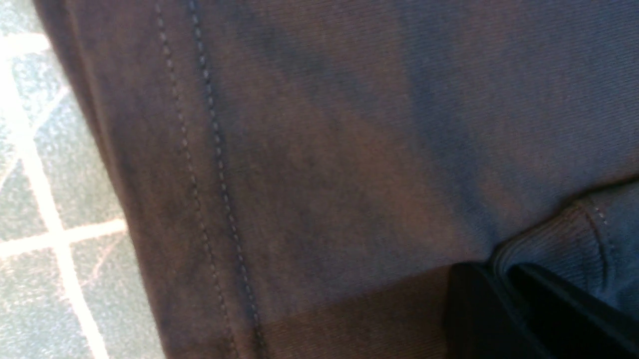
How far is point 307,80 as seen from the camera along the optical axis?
95 mm

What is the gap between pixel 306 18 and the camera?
0.302 ft

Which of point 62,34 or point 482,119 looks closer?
point 62,34

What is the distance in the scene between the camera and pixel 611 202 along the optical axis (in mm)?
110

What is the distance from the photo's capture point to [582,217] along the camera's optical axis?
0.11m

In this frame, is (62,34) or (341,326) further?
(341,326)

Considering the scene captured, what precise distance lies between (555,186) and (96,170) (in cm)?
10.4

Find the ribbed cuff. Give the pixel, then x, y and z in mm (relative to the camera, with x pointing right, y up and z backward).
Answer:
[554, 244], at (56, -14, -108)

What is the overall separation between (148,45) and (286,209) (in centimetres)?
4.4

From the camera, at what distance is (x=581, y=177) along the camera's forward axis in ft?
0.36

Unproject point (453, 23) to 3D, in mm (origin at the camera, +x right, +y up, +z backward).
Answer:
(29, 35, -98)

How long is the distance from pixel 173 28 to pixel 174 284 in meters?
0.05

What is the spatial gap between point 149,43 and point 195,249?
4.3cm

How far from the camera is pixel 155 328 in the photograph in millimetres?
104

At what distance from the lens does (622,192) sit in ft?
0.36

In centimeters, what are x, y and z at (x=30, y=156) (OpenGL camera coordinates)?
(-5.7, 0.6, -8.9)

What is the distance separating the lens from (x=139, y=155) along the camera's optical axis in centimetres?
9.2
